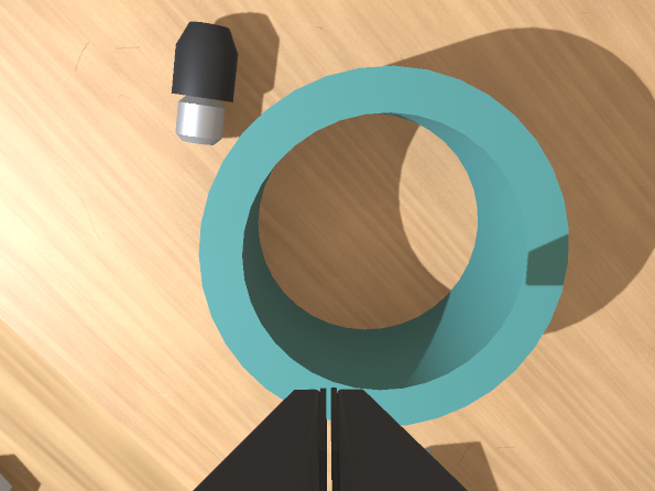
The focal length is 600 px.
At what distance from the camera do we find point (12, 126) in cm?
19.6

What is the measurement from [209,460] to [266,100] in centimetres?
13.3

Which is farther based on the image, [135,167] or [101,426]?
[101,426]

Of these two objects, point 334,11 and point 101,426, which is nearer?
point 334,11

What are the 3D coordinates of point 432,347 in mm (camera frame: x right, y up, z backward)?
(33, -32, -186)

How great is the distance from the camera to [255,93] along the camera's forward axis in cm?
19.6

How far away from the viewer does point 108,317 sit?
0.692ft

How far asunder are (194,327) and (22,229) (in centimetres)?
6.7

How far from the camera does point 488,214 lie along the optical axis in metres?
0.19

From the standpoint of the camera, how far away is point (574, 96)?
19.8cm

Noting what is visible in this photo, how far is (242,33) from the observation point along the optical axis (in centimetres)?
19.1

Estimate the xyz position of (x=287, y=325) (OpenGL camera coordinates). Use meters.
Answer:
(-0.012, -0.025, -0.185)

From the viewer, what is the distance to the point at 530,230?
15.8cm

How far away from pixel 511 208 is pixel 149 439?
0.15m

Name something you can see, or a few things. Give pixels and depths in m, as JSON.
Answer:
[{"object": "plug", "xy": [204, 80], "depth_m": 0.176}]

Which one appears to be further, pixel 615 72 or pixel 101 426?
pixel 101 426

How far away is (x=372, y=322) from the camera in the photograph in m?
0.21

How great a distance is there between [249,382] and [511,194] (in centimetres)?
11.6
